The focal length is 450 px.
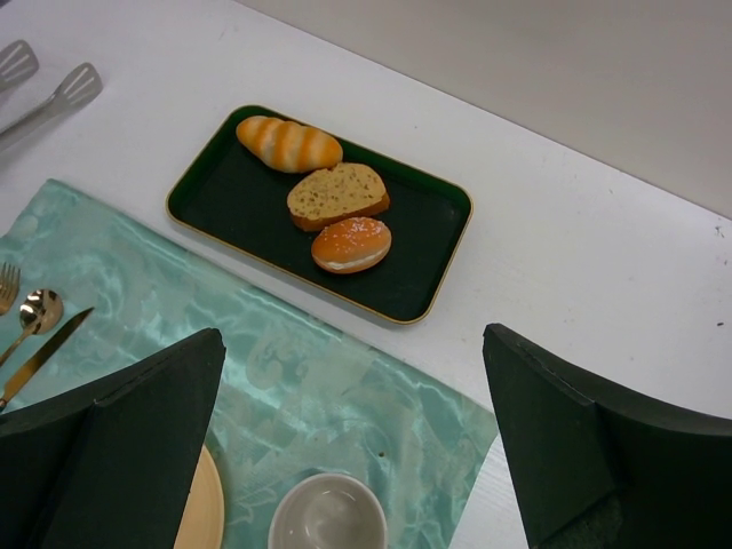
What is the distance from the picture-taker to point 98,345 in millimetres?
447

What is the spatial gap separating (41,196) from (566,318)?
596mm

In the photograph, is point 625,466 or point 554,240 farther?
point 554,240

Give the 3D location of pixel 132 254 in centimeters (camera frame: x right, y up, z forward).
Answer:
(-25.4, 2.5, 48.2)

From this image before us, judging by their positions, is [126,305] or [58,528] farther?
[126,305]

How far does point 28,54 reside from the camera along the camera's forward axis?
1.957 ft

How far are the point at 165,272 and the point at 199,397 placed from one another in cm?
38.4

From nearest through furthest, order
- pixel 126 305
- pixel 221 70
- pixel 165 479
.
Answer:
1. pixel 165 479
2. pixel 126 305
3. pixel 221 70

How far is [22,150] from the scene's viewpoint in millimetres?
537

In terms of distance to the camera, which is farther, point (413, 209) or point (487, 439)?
point (413, 209)

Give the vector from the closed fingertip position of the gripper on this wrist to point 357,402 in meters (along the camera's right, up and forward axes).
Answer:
(-0.005, -0.100, 0.284)

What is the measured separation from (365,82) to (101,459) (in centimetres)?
59.1

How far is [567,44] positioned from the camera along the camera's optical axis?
1.524 ft

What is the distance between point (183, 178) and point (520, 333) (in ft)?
1.334

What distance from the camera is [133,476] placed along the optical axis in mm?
97

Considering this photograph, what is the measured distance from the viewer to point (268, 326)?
1.502 feet

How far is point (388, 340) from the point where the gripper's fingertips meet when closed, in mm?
317

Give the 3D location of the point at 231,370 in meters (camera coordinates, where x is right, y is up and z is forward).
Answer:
(-0.134, -0.090, 0.442)

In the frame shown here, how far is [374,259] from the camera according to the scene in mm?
468

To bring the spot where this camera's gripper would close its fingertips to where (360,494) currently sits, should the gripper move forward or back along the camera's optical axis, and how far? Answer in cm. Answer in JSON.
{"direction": "forward", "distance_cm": 17.1}

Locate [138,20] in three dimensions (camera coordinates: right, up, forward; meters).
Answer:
(-0.324, 0.364, 0.631)

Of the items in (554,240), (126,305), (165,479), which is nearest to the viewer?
(165,479)

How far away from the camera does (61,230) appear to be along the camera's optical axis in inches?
19.35

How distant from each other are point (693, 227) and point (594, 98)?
0.195 m

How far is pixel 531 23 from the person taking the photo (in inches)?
18.33

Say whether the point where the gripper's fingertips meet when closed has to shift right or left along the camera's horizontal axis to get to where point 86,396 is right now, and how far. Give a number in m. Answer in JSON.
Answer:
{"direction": "left", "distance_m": 0.053}

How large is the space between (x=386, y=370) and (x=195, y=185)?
0.996 ft
